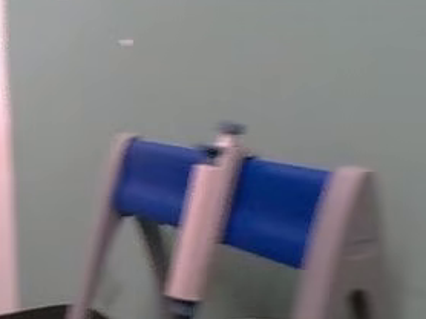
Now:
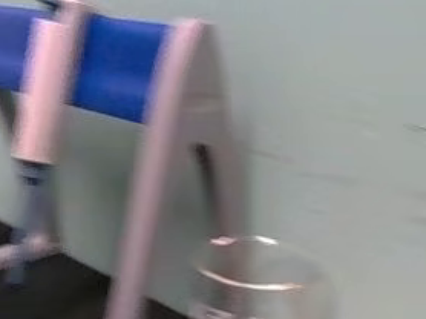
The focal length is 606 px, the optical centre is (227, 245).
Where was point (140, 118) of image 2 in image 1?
[299, 264]
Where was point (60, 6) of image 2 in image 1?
[220, 152]
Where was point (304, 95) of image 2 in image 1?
out of view
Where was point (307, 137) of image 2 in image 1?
out of view
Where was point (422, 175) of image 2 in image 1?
out of view
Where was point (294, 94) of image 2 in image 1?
out of view
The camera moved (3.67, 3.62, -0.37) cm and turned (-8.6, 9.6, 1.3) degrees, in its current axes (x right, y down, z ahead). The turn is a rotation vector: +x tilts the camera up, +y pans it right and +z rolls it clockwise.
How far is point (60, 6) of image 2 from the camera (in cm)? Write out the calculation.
Match in image 1: (220, 152)
Lens distortion: small
Without the rotation = (220, 152) rotated by (8.6, -9.6, -1.3) degrees = (112, 55)
Shift in x = 112 - 60 = 52 px
Pixels from centre = 112 - 227 = -115 px
Depth = (focal length * move right - pixels from centre * move ahead) / shift = (606 * 3.67 - (-115) * (-0.37)) / 52 = (2224.02 - 42.55) / 52 = 2181.47 / 52 = 42.0 cm
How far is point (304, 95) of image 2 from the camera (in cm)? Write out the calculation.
Match in image 1: out of view, so can't triangulate
Depth: about 44.6 cm
